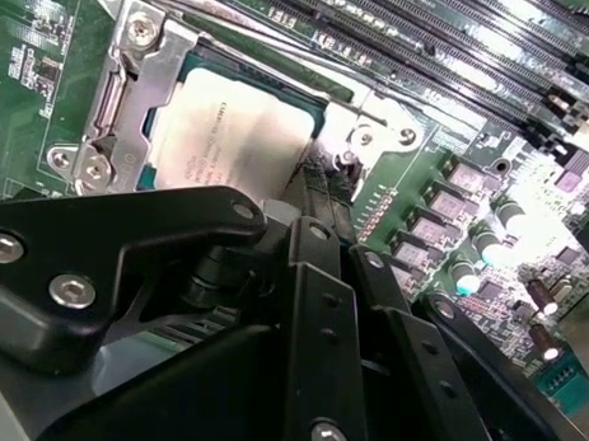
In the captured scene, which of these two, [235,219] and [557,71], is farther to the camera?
[557,71]

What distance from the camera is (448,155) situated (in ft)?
0.517

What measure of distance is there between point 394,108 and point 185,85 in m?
0.060

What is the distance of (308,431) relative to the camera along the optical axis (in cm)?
6.3

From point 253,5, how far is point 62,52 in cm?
5.7

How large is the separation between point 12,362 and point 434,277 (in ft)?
0.472

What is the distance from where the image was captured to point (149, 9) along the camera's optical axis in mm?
133

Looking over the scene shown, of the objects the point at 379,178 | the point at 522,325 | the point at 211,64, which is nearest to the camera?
the point at 211,64

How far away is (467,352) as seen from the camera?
10.8 centimetres

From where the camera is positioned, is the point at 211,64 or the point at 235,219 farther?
the point at 211,64

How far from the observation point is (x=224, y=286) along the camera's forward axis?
10.5 cm

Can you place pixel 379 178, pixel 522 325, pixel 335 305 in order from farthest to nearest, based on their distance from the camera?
pixel 522 325 > pixel 379 178 > pixel 335 305

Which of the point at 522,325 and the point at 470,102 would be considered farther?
the point at 522,325

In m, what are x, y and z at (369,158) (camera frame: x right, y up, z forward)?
(0.023, 0.019, 0.154)

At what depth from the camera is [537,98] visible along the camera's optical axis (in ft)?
0.478

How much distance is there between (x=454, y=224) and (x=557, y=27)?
2.50 inches

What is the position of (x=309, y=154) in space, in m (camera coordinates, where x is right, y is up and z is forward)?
(0.004, 0.020, 0.152)

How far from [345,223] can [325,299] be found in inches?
1.85

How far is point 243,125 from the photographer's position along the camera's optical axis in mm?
145

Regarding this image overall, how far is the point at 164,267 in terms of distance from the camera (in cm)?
9.6

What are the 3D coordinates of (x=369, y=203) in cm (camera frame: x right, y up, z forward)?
(2.4, 0.5, 16.6)

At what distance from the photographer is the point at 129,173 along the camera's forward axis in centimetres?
15.5

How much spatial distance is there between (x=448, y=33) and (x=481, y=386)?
0.091 meters
